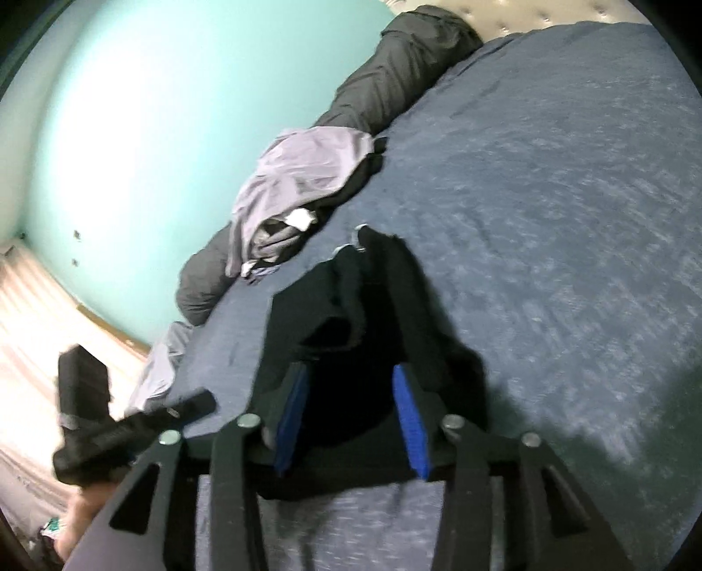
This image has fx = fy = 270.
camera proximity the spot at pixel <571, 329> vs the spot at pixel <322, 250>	spot at pixel <571, 329>
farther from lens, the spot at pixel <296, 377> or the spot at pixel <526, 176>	spot at pixel <526, 176>
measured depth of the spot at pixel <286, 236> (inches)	27.3
